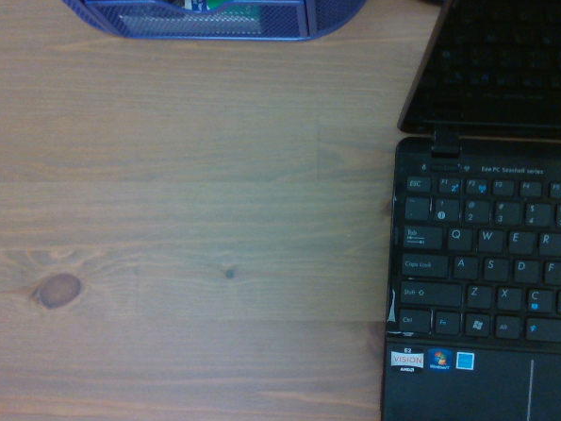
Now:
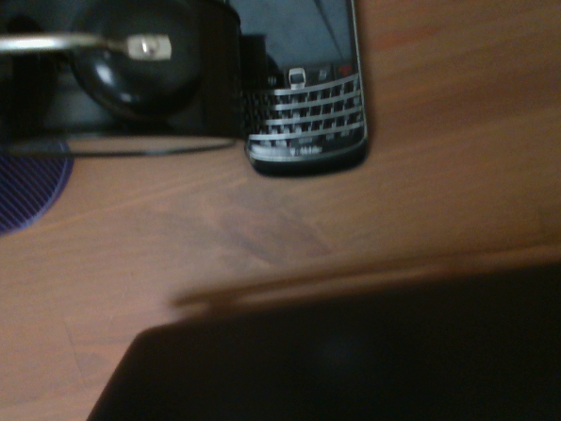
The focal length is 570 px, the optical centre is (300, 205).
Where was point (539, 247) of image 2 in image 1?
out of view
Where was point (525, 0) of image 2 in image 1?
out of view
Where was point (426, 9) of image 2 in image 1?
out of view
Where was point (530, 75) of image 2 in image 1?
out of view
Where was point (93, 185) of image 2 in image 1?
[380, 6]
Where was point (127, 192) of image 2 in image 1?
[405, 17]
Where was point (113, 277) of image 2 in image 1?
[373, 79]
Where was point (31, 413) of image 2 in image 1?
[269, 174]
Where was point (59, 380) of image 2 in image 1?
[302, 152]
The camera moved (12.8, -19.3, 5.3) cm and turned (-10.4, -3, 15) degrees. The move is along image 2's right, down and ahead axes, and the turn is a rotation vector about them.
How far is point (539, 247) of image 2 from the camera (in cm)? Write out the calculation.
Match in image 1: out of view, so can't triangulate
Depth ≈ 27.0 cm
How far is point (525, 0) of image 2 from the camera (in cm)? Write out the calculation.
Match in image 1: out of view, so can't triangulate
Depth ≈ 25.6 cm
